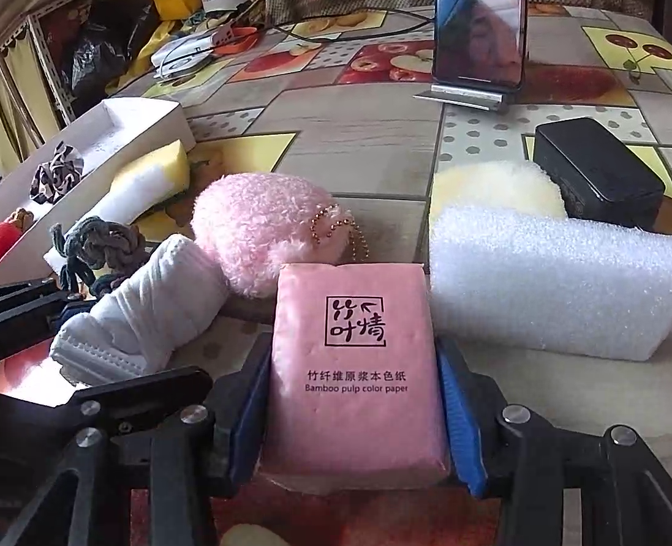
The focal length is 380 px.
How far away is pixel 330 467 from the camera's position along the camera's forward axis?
0.09 meters

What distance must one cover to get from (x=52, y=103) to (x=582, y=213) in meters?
1.32

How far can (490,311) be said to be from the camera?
11.5 centimetres

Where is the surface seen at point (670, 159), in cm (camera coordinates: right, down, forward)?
(21.1, -6.7, 16.0)

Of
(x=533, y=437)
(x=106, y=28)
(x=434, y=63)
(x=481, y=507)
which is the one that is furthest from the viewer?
(x=106, y=28)

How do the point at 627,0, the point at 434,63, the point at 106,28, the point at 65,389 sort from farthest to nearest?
1. the point at 106,28
2. the point at 627,0
3. the point at 434,63
4. the point at 65,389

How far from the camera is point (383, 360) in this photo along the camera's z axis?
0.10 m

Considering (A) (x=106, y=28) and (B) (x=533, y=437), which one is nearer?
(B) (x=533, y=437)

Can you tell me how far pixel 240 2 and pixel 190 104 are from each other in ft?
1.80

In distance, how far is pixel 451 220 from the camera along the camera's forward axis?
0.11 meters

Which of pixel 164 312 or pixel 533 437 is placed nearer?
pixel 533 437

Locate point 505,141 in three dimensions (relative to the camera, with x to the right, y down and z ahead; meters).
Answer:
(0.106, -0.082, 0.209)

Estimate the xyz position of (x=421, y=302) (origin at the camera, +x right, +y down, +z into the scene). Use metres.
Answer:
(0.026, 0.009, 0.112)

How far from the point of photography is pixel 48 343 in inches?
7.40

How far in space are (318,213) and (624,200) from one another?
0.12m

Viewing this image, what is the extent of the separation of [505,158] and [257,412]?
0.19m

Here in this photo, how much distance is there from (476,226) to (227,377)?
81 millimetres

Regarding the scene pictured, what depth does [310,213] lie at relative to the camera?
0.481 ft

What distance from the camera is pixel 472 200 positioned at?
5.87 inches

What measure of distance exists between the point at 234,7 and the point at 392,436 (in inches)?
37.20

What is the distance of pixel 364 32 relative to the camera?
1.393ft

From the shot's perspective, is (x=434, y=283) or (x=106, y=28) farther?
(x=106, y=28)

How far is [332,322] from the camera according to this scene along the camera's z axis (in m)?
0.11
